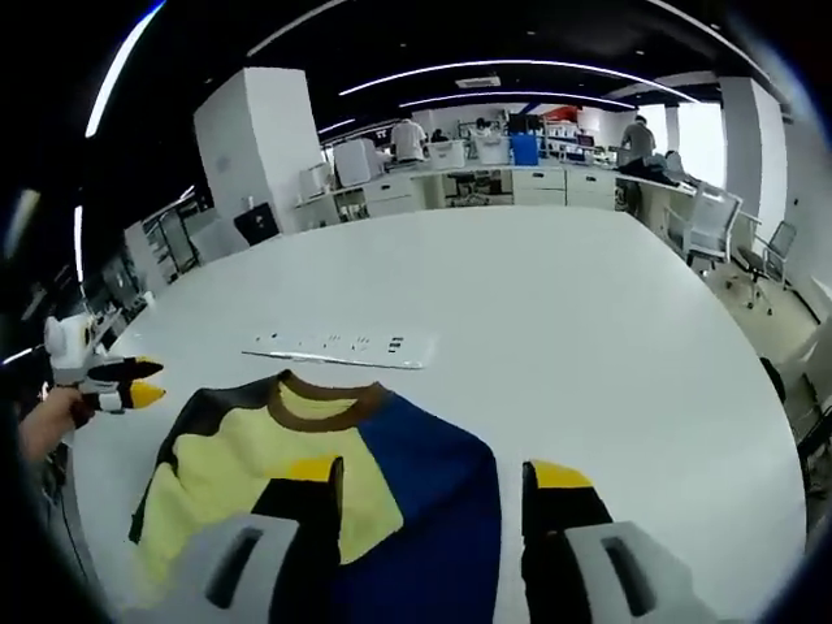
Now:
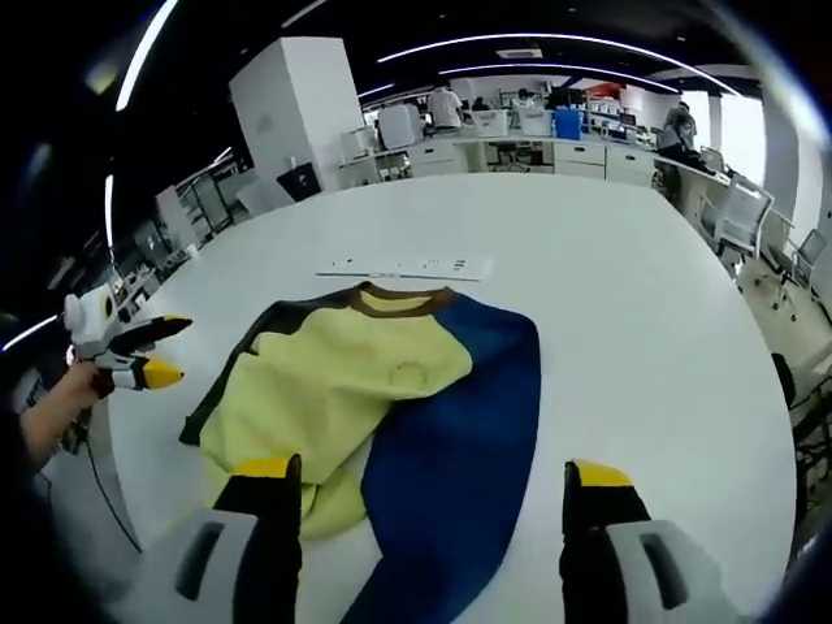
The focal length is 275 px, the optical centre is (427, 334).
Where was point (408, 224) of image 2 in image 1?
[346, 282]
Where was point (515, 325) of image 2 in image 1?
[462, 453]
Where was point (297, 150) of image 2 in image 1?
[254, 189]
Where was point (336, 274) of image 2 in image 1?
[259, 354]
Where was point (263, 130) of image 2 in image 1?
[222, 169]
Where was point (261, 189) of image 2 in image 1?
[220, 230]
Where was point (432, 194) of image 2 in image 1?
[377, 241]
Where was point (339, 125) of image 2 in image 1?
[298, 162]
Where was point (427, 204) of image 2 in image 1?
[369, 255]
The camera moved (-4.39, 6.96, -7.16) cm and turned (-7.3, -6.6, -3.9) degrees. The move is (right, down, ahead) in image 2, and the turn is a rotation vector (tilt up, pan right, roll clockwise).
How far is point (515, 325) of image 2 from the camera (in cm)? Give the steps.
Match in image 1: (462, 453)
Lens distortion: too large to triangulate
Estimated depth ~ 25.2 cm
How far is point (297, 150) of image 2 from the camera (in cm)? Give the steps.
Match in image 1: (254, 189)
Lens distortion: too large to triangulate
Estimated depth ~ 205.5 cm
